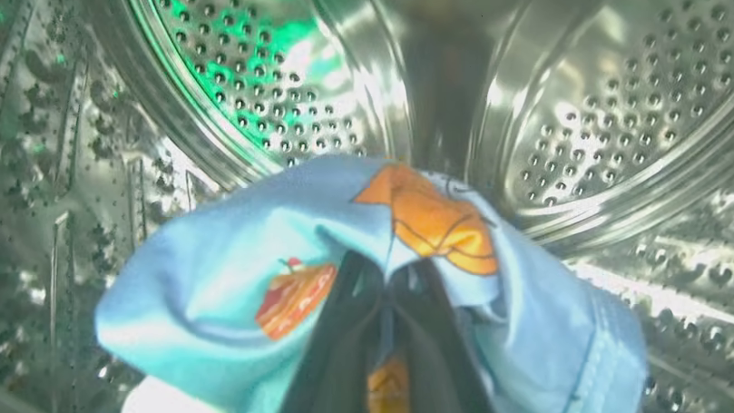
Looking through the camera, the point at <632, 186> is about 305mm away.
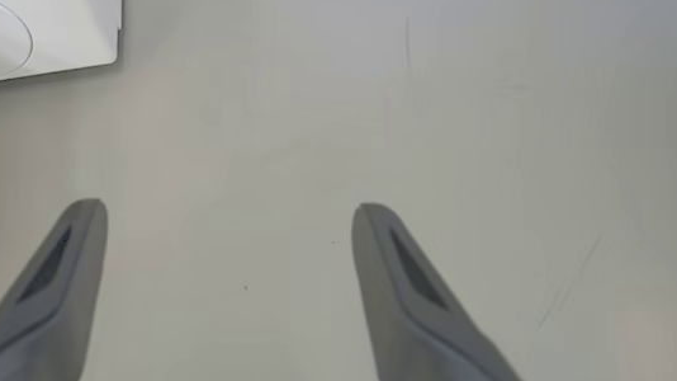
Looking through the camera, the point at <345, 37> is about 510mm away.
